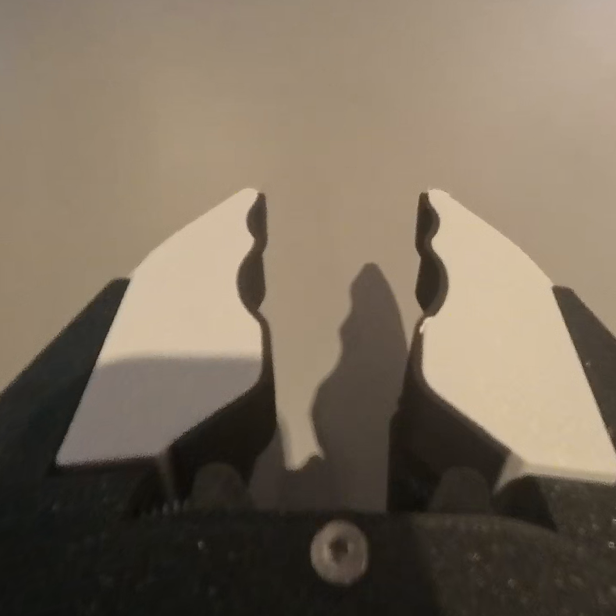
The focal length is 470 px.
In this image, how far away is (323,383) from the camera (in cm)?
18.2

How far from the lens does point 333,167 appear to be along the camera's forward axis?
224 mm

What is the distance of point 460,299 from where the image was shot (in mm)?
87

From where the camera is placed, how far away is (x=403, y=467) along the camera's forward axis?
170 millimetres

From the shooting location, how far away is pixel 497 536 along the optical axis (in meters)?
0.05

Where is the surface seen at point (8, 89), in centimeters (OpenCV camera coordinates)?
(-15.9, -11.9, 24.6)

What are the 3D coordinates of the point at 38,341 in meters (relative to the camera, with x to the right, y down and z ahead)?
(-0.100, 0.010, 0.190)

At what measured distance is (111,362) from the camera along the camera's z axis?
80 millimetres

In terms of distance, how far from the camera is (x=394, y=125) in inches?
9.24

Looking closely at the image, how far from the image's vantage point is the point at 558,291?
0.289ft

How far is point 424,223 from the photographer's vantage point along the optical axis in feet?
0.39
